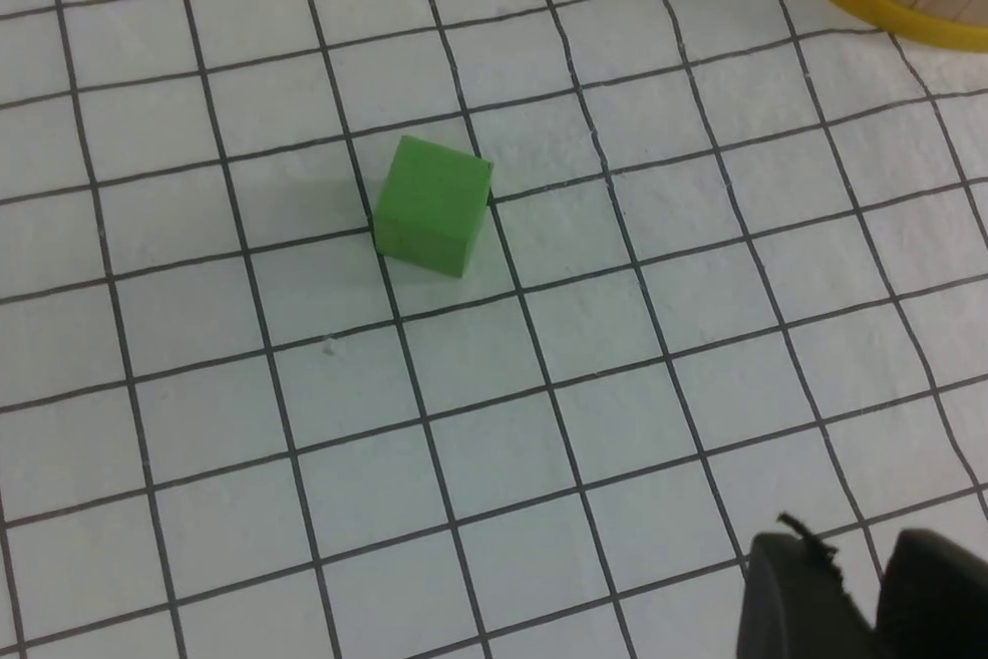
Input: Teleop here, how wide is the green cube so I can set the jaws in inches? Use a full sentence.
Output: Side to side, the width of the green cube is about 1.5 in.
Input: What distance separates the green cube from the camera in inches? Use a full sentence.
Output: As far as I can tell, the green cube is 12.8 in from the camera.
